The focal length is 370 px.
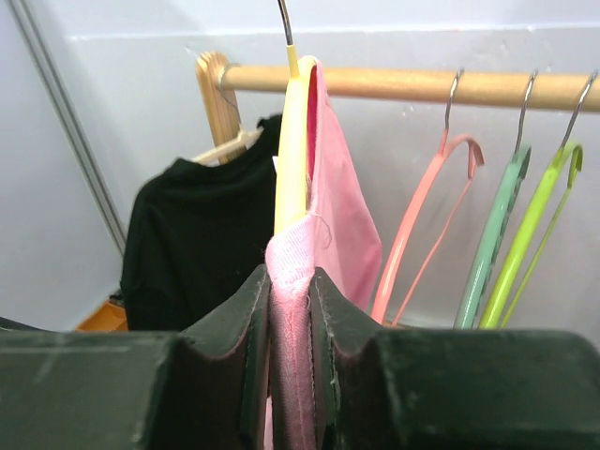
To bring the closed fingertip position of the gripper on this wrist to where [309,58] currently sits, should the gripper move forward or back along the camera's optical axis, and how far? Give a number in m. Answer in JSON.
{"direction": "forward", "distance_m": 0.044}

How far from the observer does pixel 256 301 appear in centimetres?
10.2

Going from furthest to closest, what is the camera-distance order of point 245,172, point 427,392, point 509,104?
1. point 245,172
2. point 509,104
3. point 427,392

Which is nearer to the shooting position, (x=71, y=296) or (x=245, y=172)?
(x=245, y=172)

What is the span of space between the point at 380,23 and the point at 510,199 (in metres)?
0.37

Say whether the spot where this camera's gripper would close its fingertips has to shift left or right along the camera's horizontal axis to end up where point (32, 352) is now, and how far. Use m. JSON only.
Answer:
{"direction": "left", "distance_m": 0.022}

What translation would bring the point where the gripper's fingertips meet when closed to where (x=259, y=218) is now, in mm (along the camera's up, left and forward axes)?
(32, 47, 356)

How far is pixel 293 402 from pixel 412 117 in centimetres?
57.3

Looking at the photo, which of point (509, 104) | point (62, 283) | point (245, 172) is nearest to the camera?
point (509, 104)

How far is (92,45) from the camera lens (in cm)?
73.9

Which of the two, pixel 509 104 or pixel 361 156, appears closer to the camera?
pixel 509 104

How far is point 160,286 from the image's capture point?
0.40m

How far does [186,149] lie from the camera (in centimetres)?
80.0

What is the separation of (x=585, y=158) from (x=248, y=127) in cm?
55.6

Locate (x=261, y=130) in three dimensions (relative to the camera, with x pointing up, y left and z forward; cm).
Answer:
(13.5, 4.7, 50.5)

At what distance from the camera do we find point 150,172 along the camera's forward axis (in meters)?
0.88

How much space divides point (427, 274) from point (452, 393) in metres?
0.78

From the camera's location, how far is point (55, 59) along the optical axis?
2.596 ft

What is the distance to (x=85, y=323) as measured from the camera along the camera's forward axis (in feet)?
2.75

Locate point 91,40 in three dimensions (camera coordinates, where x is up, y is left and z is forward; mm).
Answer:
(379, 410, 733)

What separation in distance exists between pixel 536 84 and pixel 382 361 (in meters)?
0.35

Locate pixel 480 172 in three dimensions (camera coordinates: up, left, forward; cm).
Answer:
(9.3, -30.6, 60.5)

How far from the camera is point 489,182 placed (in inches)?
23.92

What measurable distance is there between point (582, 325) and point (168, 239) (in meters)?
0.76

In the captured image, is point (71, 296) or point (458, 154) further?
point (71, 296)

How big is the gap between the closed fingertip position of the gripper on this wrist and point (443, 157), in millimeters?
287

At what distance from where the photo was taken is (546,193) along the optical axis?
31.0 centimetres
